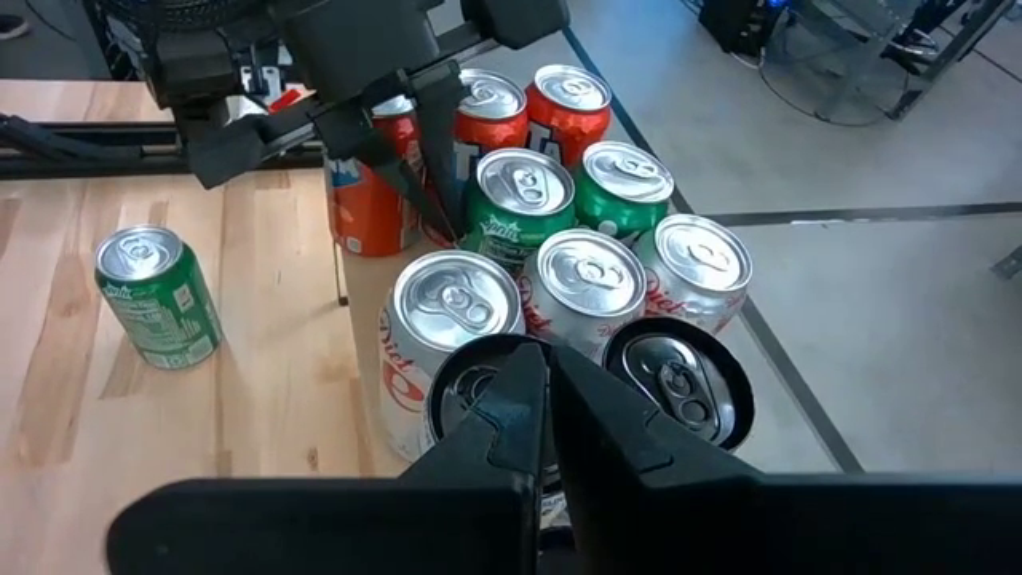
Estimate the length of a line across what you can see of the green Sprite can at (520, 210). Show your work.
Actual span ~ 5.3 cm
Edges: (471, 185), (561, 231)
Span in pixels = sqrt((561 - 471)**2 + (231 - 185)**2) = 101 px
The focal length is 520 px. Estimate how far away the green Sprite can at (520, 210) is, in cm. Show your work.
Depth = focal length * actual span / span in pixels = 520 * 5.3 / 101 = 27.3 cm
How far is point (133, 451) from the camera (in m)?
0.401
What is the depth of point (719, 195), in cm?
216.2
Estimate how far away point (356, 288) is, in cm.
35.8
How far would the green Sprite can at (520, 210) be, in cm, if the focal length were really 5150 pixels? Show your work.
Depth = focal length * actual span / span in pixels = 5150 * 5.3 / 101 = 270.2 cm
